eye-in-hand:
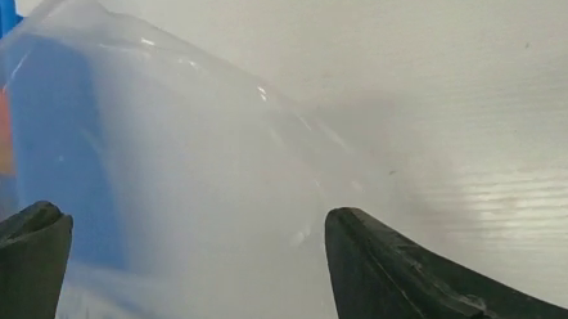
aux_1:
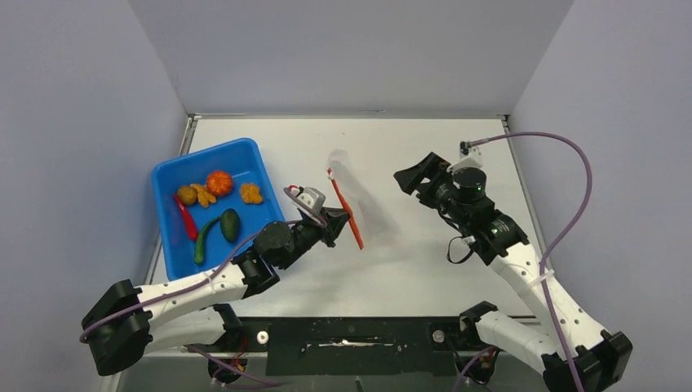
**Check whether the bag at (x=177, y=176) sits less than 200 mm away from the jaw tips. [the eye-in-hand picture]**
no

